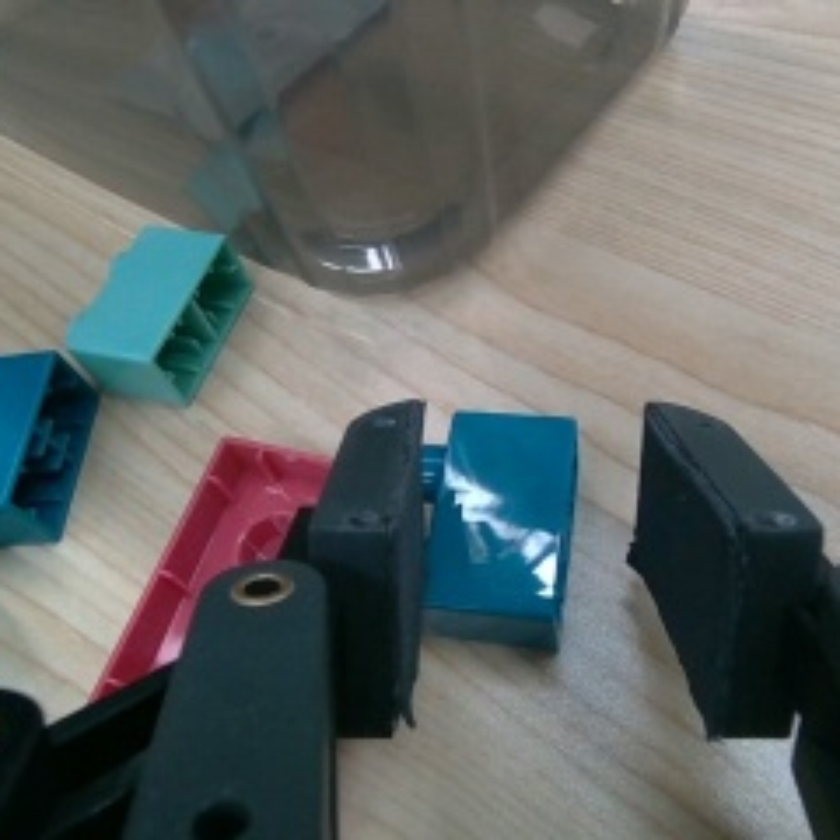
[request] What is the longest measurement of the teal block at (x=148, y=330)? Answer in a sentence.
[reply] The longest side of the teal block at (x=148, y=330) is approximately 0.034 m.
[request] Do you know how wide the teal block at (x=148, y=330) is? Answer in a sentence.
[reply] The true width of the teal block at (x=148, y=330) is 0.024 m.
[request] Estimate how far from the lens the teal block at (x=148, y=330) is. Answer in a sentence.
[reply] The depth of the teal block at (x=148, y=330) is 0.138 m.
